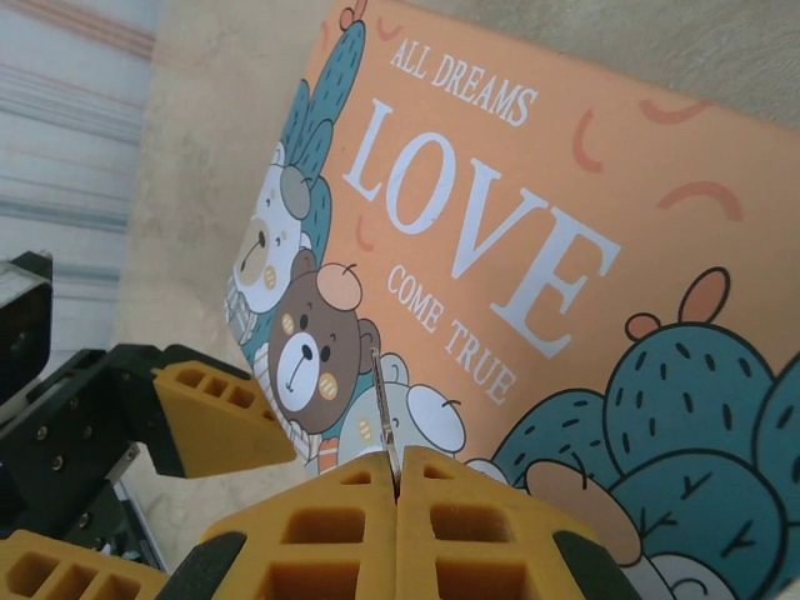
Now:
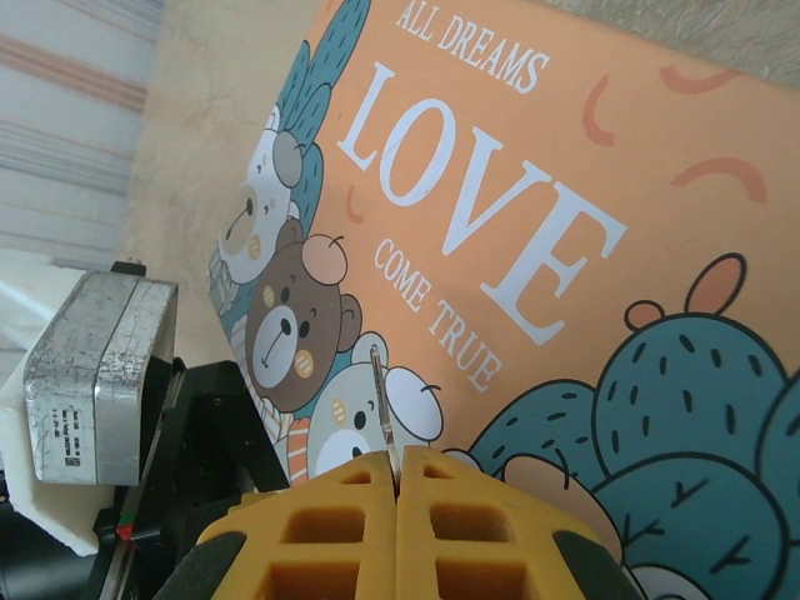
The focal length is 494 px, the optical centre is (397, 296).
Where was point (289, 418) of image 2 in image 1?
moved
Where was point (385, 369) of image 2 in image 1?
moved
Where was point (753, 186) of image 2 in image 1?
moved
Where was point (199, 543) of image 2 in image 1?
on the gripper
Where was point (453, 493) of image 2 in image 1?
on the gripper
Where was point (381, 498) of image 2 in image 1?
on the gripper
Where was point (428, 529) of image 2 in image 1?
on the gripper
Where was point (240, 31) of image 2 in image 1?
out of view
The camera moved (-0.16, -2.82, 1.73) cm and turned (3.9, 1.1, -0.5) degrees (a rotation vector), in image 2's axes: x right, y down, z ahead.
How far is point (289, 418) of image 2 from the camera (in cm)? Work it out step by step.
In image 1: it moved, so can't triangulate
Estimated depth: about 14.4 cm
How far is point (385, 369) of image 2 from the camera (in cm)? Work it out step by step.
In image 1: it moved, so can't triangulate
Estimated depth: about 11.1 cm
